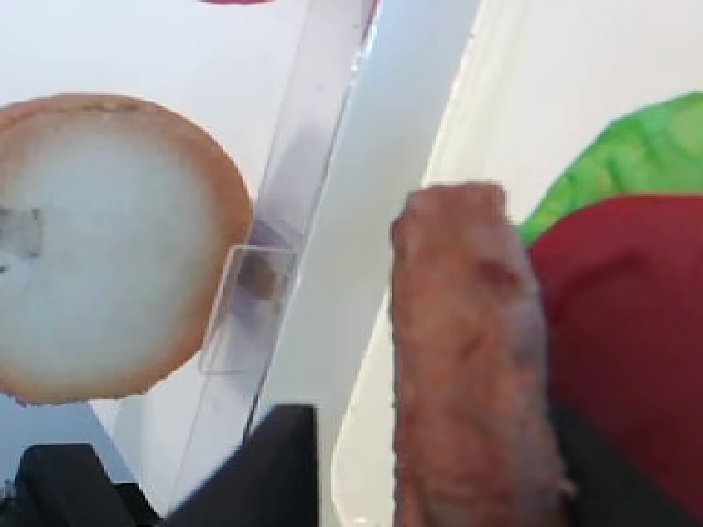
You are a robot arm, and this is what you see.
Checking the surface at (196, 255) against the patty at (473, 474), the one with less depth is the patty at (473, 474).
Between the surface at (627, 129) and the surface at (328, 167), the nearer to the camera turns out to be the surface at (627, 129).
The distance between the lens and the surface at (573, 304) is 14.8cm.
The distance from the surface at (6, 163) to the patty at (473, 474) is 18.5cm.
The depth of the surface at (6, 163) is 23.9cm.
